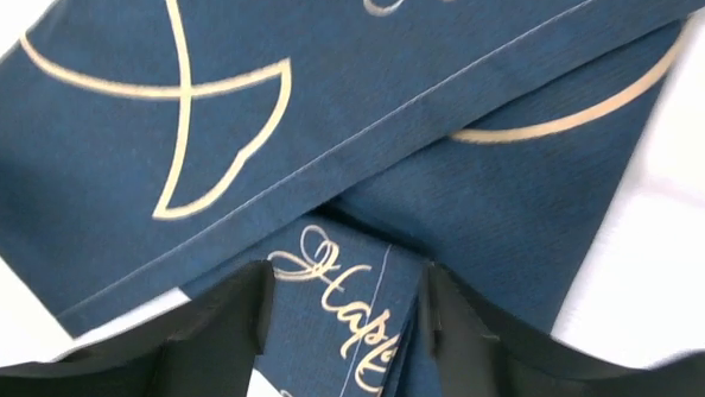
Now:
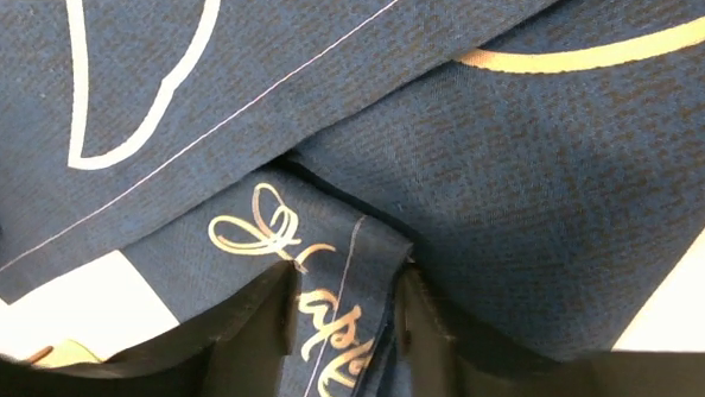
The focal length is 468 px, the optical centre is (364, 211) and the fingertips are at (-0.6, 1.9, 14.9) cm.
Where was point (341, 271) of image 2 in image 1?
[374, 285]
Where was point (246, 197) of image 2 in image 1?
[296, 237]
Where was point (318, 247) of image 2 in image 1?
[356, 269]
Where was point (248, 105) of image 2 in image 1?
[303, 167]
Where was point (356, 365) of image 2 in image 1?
[386, 355]
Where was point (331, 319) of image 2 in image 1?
[365, 323]
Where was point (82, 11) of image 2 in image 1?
[190, 106]
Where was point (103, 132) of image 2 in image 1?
[188, 189]
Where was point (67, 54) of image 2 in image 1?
[173, 134]
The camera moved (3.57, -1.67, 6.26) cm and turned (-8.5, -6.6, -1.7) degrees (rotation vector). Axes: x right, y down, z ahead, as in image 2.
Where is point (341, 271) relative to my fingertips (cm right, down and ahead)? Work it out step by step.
In image 1: (374, 285)
Lens distortion: small
With the camera's turn undone = (374, 285) rotated by (8.5, 6.6, 1.7) degrees = (427, 216)
Shift in x = 427 − 341 = 86 px
Pixels from centre = 427 − 364 = 63 px
Depth = (focal length × move right − pixels from centre × move ahead) / shift = (468 × 3.57 − 63 × 6.26) / 86 = (1670.76 − 394.38) / 86 = 1276.38 / 86 = 14.8 cm
Right of the camera = (x − centre x) × depth / focal length = (341 − 364) × 14.8 / 468 = -0.7 cm
Down from the camera = (y − centre y) × depth / focal length = (271 − 211) × 14.8 / 468 = 1.9 cm
Offset = (right, down, depth) − fingertips = (-0.7, 1.9, 14.8) − (-0.6, 1.9, 14.9) = (-0.1, 0.0, -0.1) cm
Between the fingers? yes
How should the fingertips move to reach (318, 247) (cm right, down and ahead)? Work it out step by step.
In image 1: (356, 269)
Lens distortion: small
With the camera's turn undone = (356, 269) rotated by (8.5, 6.6, 1.7) degrees = (409, 200)
Shift in x = 409 − 318 = 91 px
Pixels from centre = 409 − 364 = 45 px
Depth = (focal length × move right − pixels from centre × move ahead) / shift = (468 × 3.57 − 45 × 6.26) / 91 = (1670.76 − 281.7) / 91 = 1389.06 / 91 = 15.3 cm
Right of the camera = (x − centre x) × depth / focal length = (318 − 364) × 15.3 / 468 = -1.5 cm
Down from the camera = (y − centre y) × depth / focal length = (247 − 211) × 15.3 / 468 = 1.2 cm
Offset = (right, down, depth) − fingertips = (-1.5, 1.2, 15.3) − (-0.6, 1.9, 14.9) = (-0.9, -0.7, 0.4) cm
Between the fingers? maybe
